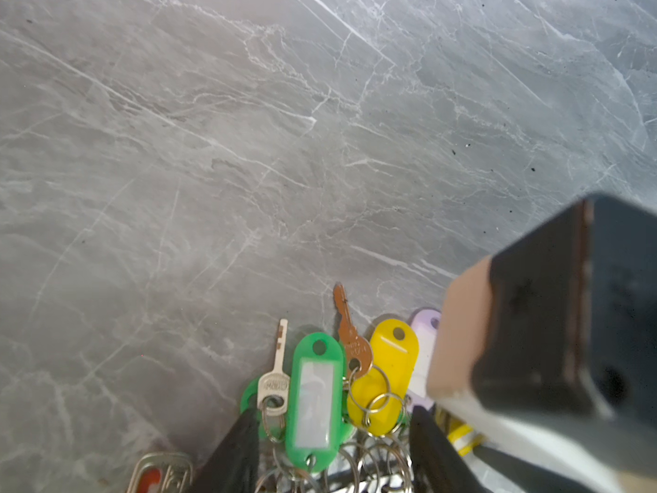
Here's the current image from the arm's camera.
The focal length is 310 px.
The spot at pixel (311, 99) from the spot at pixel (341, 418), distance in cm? 14.6
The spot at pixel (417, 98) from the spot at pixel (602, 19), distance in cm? 24.0
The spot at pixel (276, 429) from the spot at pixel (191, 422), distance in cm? 3.3
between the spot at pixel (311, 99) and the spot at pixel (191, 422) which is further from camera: spot at pixel (311, 99)
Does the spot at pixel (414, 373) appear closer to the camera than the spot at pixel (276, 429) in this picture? No.
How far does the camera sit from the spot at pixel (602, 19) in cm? 28.1
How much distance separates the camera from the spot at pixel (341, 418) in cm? 13.0
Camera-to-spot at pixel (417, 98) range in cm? 19.2
